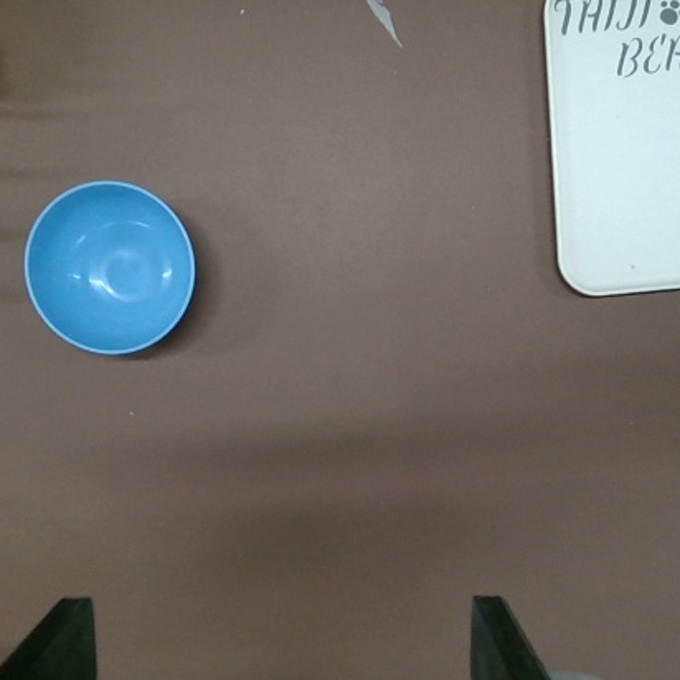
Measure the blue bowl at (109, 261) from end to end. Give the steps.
Physical size ≈ 13.6 cm
Endpoints: (109, 182), (109, 354)
Apparent size = 354 - 182 = 172 px
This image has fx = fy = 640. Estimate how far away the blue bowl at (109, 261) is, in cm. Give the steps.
Distance = focal length · physical size / apparent size = 640 · 13.6 / 172 = 50.6 cm
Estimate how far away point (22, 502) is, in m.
0.572
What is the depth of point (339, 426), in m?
0.561
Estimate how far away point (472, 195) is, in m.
0.539
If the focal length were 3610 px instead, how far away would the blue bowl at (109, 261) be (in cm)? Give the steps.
Distance = focal length · physical size / apparent size = 3610 · 13.6 / 172 = 285.4 cm
